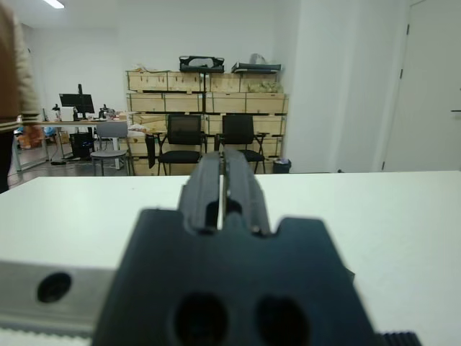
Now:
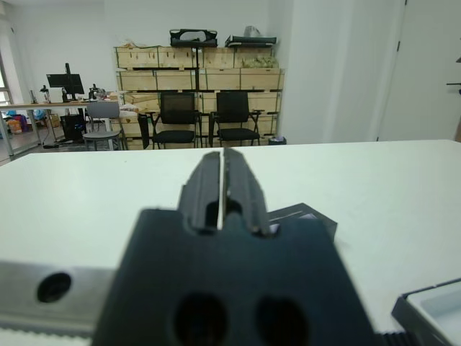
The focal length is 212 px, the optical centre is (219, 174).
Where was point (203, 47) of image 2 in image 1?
[210, 72]
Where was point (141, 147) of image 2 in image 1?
[147, 166]
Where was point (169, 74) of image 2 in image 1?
[177, 97]
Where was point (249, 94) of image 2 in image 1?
[254, 117]
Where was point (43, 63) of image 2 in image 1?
[57, 83]
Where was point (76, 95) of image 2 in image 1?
[87, 114]
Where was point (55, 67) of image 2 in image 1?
[68, 87]
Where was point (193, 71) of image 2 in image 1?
[200, 95]
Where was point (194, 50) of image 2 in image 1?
[201, 75]
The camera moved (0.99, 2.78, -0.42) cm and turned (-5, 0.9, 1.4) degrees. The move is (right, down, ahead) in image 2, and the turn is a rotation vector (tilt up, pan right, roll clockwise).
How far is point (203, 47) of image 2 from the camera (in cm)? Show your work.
Same point in image 1: (210, 72)
Lens distortion: small
Corrected for the turn = (210, 72) rotated by (5, -0.9, -1.4) degrees = (203, 48)
Disparity in y = 48 - 47 = 1 px, too small to triangulate
Depth by eye ≈ 263.7 cm
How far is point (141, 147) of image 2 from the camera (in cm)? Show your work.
Same point in image 1: (147, 166)
Lens distortion: small
Corrected for the turn = (147, 166) rotated by (5, -0.9, -1.4) degrees = (142, 149)
Disparity in y = 149 - 147 = 2 px, too small to triangulate
Depth by eye ≈ 270.2 cm
